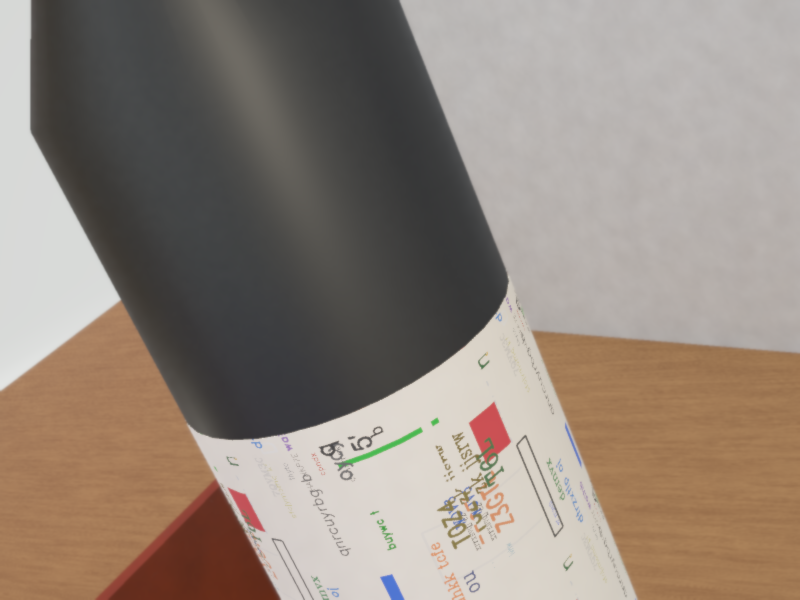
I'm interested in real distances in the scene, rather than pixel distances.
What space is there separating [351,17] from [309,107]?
0.070 feet

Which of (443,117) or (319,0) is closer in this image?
(319,0)

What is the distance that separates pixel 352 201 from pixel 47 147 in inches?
2.61

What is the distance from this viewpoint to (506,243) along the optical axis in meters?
3.74

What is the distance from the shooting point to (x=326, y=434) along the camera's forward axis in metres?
0.25

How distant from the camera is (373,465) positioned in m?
0.25

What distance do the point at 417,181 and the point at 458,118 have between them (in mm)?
3382

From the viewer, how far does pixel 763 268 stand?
3053 mm

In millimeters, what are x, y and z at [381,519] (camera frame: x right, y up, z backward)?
(-4, -49, -259)

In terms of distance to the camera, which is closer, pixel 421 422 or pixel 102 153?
pixel 102 153

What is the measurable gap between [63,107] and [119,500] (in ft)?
12.82

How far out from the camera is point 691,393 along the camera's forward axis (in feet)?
10.34

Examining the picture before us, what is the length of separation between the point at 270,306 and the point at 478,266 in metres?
0.05

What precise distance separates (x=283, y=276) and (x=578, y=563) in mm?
108

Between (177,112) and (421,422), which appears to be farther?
(421,422)

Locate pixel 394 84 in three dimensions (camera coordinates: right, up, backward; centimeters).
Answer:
(-0.1, 4.5, -24.4)

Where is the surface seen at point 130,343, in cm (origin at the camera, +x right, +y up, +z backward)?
(-127.3, -20.5, -546.2)

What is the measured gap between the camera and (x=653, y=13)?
9.402ft

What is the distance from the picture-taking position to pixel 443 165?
0.840 ft

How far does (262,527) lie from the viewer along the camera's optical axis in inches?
10.81

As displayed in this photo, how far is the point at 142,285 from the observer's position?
0.816ft
